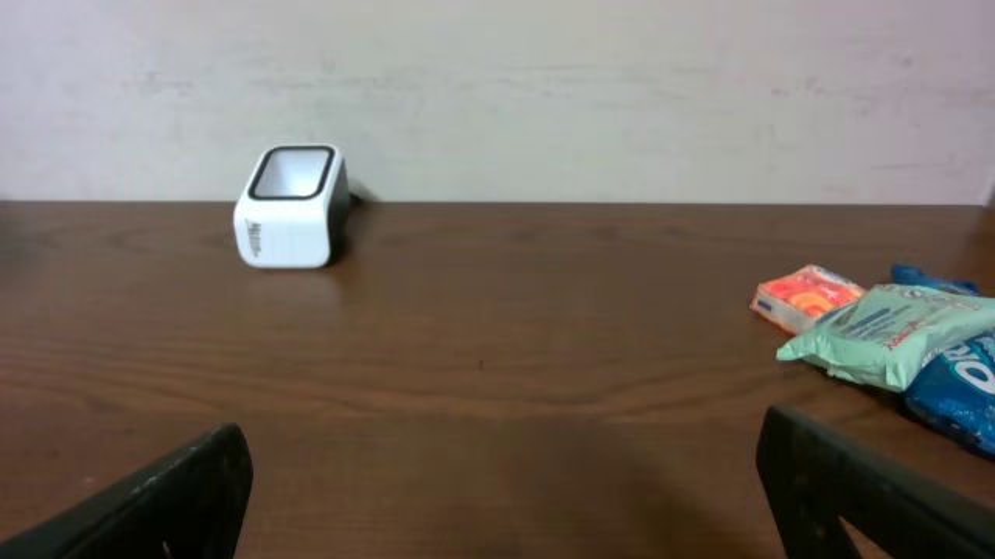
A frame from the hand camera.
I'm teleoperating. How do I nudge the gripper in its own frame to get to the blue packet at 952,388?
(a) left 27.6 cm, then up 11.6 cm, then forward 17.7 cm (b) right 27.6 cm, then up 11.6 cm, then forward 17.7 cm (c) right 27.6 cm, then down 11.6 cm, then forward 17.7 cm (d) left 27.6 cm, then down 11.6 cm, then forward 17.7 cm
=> (c) right 27.6 cm, then down 11.6 cm, then forward 17.7 cm
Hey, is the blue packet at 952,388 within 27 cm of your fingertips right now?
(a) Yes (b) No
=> (b) No
